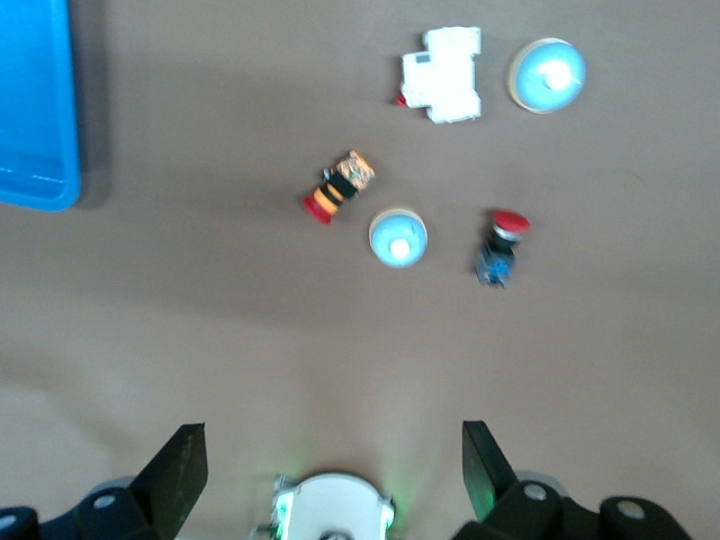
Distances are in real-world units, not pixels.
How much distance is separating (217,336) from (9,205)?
0.903 feet

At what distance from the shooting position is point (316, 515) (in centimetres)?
61.9

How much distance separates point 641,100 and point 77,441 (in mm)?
859

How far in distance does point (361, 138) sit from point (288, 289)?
19.9cm

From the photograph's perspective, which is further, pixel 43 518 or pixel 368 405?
pixel 43 518

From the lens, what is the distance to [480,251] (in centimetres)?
49.7

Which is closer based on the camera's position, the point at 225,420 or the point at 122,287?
the point at 122,287

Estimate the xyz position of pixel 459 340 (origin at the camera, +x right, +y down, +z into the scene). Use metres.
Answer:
(0.124, 0.088, 0.556)

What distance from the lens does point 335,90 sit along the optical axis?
426 millimetres

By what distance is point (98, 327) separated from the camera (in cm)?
56.1

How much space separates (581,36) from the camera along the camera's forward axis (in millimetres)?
401

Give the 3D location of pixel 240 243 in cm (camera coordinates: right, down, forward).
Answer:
(-14.1, -3.3, 50.2)

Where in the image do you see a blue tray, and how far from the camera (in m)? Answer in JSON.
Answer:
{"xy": [35, 113], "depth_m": 0.439}

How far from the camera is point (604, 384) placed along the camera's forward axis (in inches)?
22.90

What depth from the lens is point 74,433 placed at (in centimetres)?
64.9

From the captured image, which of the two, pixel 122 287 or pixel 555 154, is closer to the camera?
pixel 555 154

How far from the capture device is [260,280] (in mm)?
523

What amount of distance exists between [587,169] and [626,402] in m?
0.34
